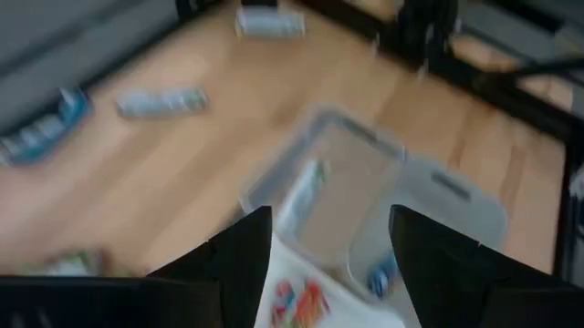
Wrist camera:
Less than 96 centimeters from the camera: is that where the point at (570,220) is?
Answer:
Yep.
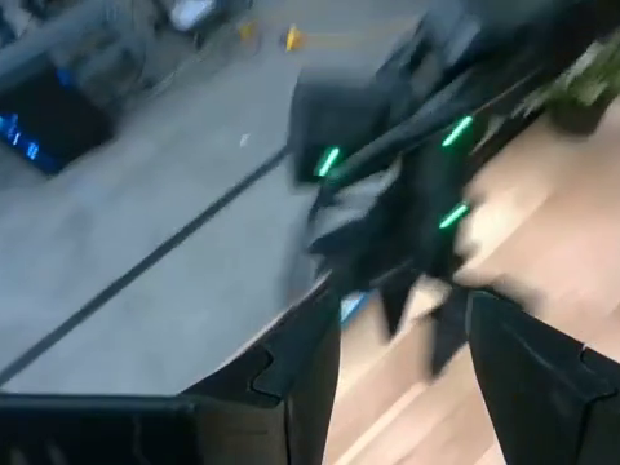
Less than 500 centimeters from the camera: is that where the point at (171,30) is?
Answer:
Yep.
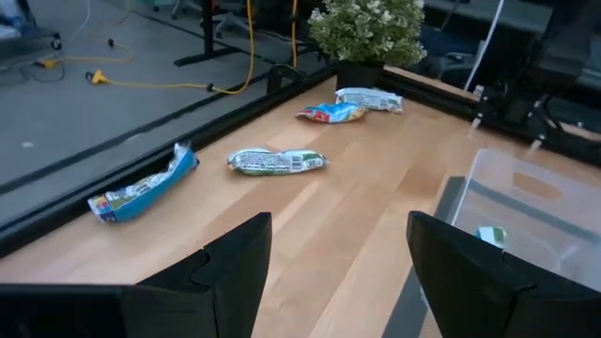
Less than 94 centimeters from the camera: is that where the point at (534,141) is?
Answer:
Yep.
